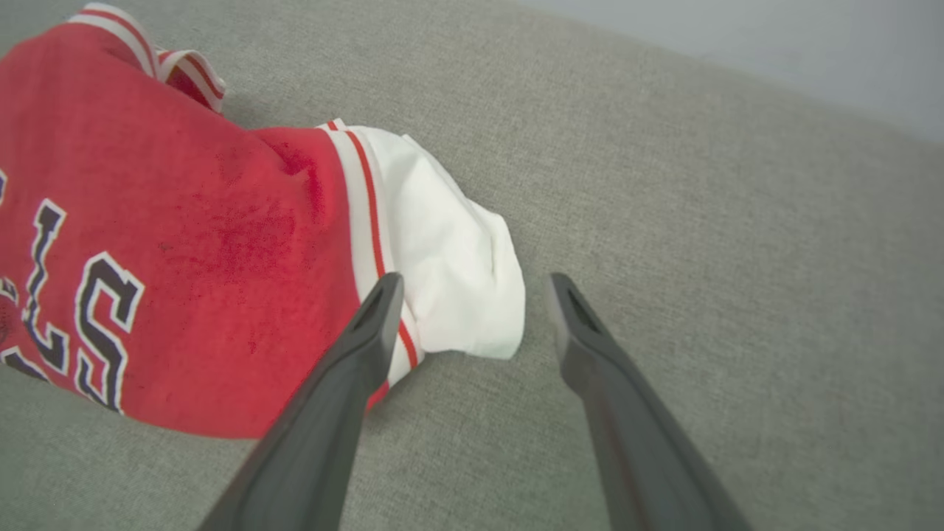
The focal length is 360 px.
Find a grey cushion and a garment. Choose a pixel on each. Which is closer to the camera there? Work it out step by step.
Grey cushion: at (732, 211), depth ≈ 18.9 cm
Garment: at (204, 237), depth ≈ 12.3 cm
Comparison: 12.3 < 18.9
Closer to the camera: garment
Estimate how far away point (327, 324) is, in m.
0.131
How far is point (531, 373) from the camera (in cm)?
15.5
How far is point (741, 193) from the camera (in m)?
0.195
